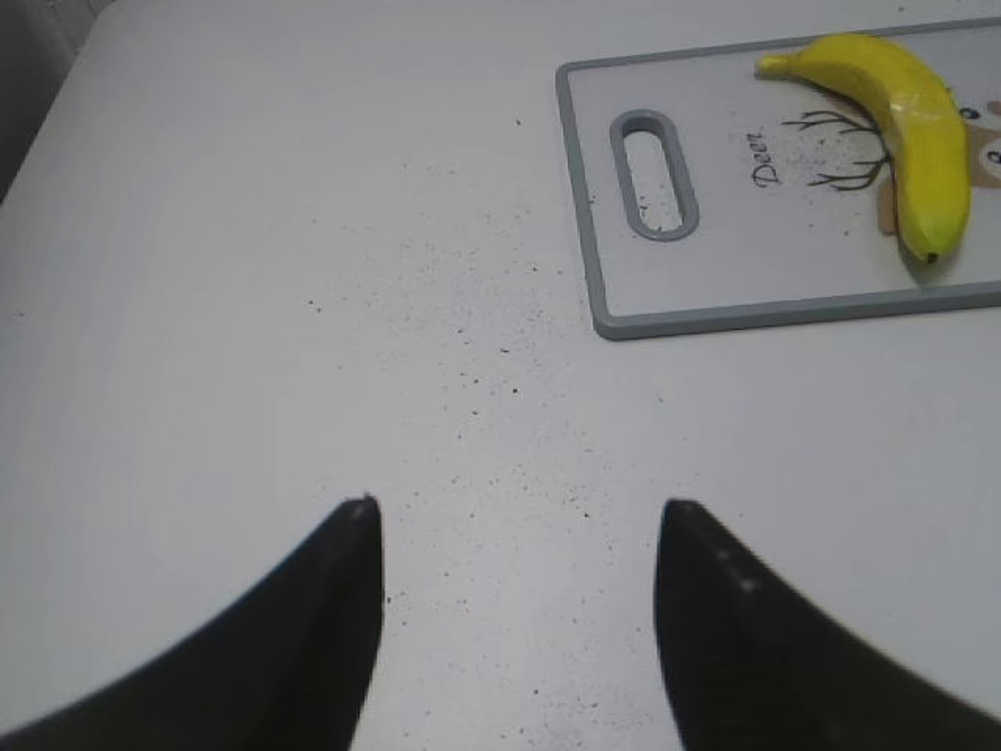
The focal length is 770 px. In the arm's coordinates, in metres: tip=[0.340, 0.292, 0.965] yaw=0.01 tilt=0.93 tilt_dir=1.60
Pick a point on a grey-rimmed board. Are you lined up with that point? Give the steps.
Grey-rimmed board: pixel (784, 249)
Where the gripper would land if lowered straight down: (523, 738)
Offset right in the picture ≈ 0.140 m
Offset up in the picture ≈ 0.237 m
Picture right, in the arm's axes = (cos(yaw), sin(yaw)) = (cos(0.01), sin(0.01)) = (1.000, 0.010)
Picture up, in the arm's axes = (-sin(yaw), cos(yaw)) = (-0.010, 1.000)
Move = offset right × picture right + offset up × picture up = 0.140 × (1.000, 0.010) + 0.237 × (-0.010, 1.000) = (0.138, 0.238) m
Goal = tip + move = (0.340, 0.292) + (0.138, 0.238) = (0.478, 0.530) m
Distance to move = √(0.138² + 0.238²) = 0.275 m
Lined up (within 0.02 m)? 0.275 ≥ 0.02, so no
